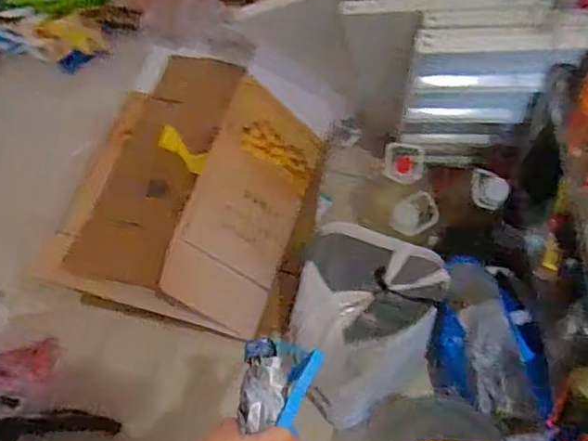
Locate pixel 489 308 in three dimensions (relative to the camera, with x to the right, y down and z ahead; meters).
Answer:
(0.417, 0.188, 1.174)

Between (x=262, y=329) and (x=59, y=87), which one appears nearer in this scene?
(x=262, y=329)

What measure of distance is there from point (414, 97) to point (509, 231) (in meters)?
0.359

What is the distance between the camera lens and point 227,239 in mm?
1491

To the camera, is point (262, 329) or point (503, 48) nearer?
point (503, 48)

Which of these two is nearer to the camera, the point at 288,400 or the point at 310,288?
the point at 288,400

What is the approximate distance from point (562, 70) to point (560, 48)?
3.9 cm

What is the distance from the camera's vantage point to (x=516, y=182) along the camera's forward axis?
3.863ft

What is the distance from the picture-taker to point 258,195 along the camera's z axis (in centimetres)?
144.6

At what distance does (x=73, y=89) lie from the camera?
2.007 metres

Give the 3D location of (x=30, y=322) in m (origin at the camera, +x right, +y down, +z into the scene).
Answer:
(-0.708, 0.280, 1.634)

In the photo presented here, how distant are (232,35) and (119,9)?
379 millimetres

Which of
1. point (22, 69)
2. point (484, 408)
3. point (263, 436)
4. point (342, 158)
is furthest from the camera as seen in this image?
point (22, 69)

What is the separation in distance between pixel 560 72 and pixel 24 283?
1.446 meters

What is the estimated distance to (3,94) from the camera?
198.2 centimetres

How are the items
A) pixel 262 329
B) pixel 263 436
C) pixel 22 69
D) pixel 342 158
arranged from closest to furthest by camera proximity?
1. pixel 263 436
2. pixel 262 329
3. pixel 342 158
4. pixel 22 69

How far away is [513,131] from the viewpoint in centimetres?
118.2

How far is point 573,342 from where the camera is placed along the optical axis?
1024 mm

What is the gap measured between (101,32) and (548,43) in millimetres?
1512

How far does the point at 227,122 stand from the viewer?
1440 mm

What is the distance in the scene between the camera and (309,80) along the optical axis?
1755mm

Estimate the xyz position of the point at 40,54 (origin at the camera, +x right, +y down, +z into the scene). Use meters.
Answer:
(-0.818, -0.540, 1.997)

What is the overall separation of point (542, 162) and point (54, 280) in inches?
51.73
